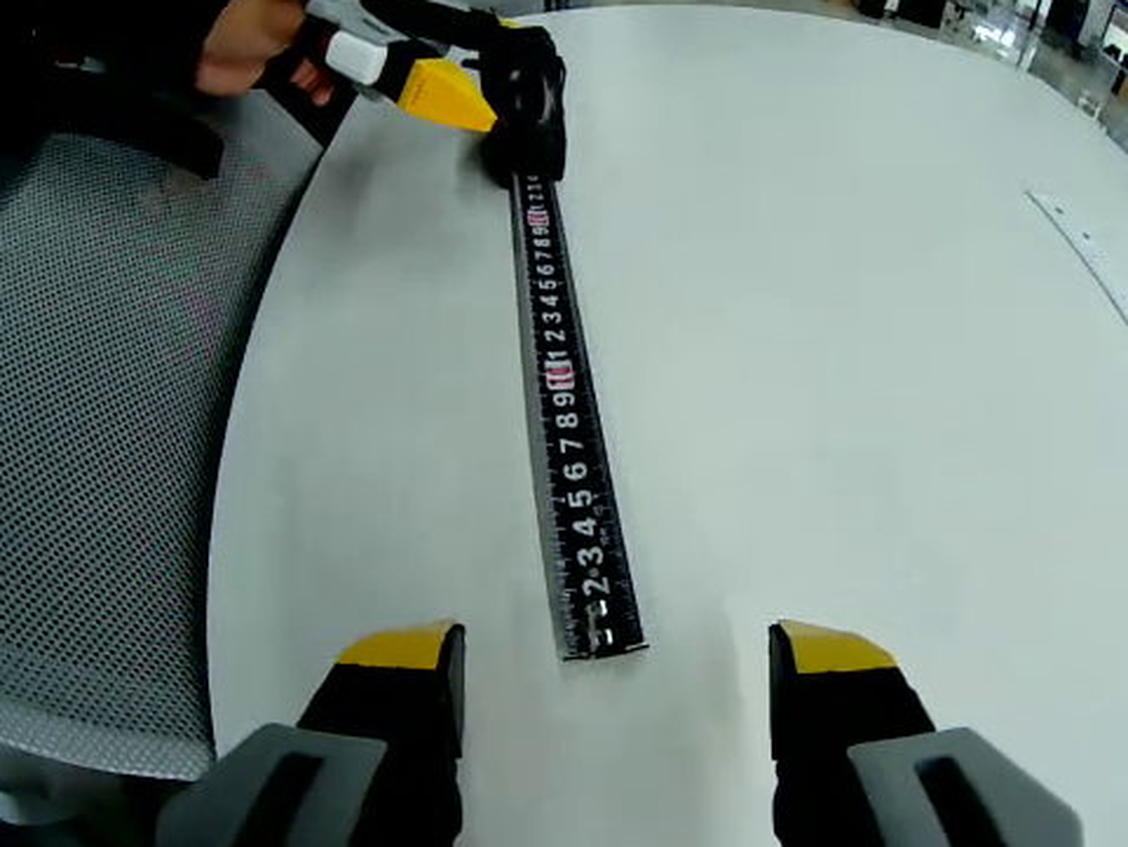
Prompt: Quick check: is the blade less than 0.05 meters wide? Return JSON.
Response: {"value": true}

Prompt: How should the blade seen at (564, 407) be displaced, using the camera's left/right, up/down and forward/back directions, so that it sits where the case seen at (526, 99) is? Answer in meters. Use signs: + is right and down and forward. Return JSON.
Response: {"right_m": -0.027, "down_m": -0.162, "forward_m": 0.052}

